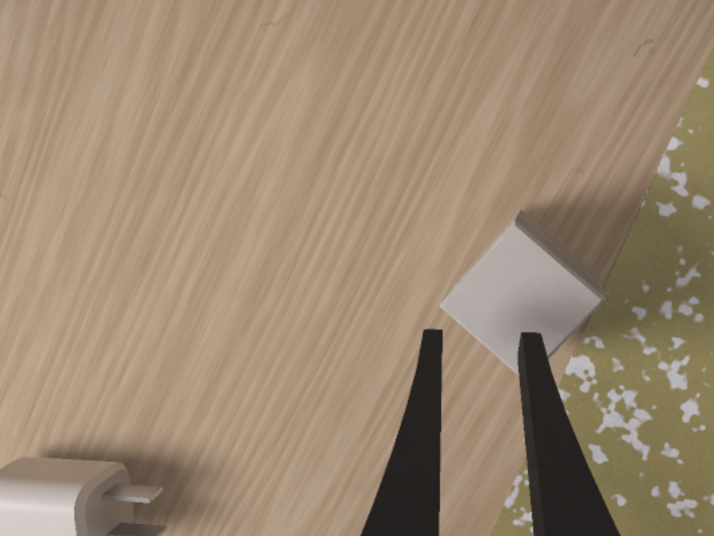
1. Still short of the cube after the jaws advance 30 millimetres straight ahead? Write 1 for yes and 0 for no.
0
2. What forward advance puts the fingertips level with point [308, 39]?
About 74 millimetres
3. How far must the fingertips go to be at the charger?
About 136 millimetres
4. Check whether the end effector's approach axis comes within 20 millimetres of point [308, 39]. Write 1 for yes and 0 for no.
0
